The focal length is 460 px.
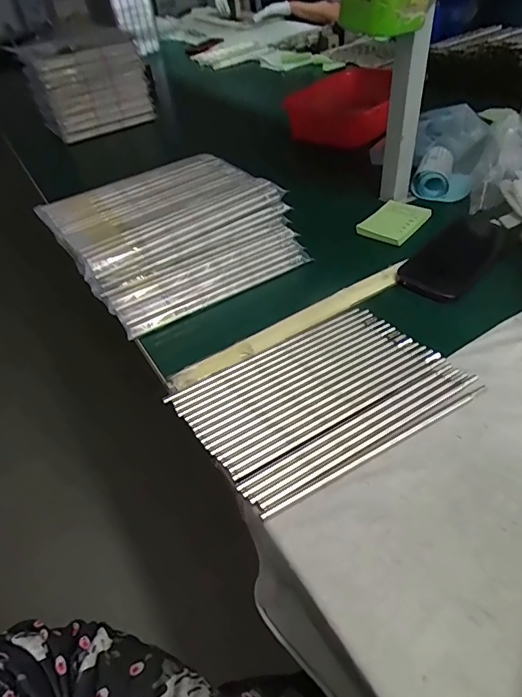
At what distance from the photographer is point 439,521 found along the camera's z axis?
0.35 metres

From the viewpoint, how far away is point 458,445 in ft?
1.27

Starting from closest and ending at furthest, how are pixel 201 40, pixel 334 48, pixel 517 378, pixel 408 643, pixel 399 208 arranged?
pixel 408 643
pixel 517 378
pixel 399 208
pixel 334 48
pixel 201 40

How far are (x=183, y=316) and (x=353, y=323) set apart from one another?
7.99 inches

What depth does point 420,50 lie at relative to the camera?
22.30 inches

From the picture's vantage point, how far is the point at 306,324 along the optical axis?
514 mm

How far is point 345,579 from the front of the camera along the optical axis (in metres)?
0.32

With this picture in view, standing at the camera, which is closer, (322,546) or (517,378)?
(322,546)

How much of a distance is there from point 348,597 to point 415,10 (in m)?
0.58

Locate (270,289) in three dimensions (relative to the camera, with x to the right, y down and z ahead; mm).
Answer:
(13, -78, 605)

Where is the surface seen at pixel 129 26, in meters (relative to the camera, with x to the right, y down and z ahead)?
(-0.514, -1.261, 1.791)

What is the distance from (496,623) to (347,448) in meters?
0.15

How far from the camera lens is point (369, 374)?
0.45 m

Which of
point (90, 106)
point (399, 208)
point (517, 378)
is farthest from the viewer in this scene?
point (90, 106)

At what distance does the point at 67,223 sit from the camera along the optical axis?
0.54 metres

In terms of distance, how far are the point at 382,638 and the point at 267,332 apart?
1.010 feet

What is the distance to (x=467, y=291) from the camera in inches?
21.14

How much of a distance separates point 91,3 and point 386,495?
197.5cm

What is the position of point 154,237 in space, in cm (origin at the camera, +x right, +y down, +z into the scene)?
(-11.7, -12.2, 50.2)

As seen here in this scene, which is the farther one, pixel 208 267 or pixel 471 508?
pixel 208 267

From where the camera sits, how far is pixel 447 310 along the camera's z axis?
51.1cm

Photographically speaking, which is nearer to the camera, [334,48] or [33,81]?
[33,81]

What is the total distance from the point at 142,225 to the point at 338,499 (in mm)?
355
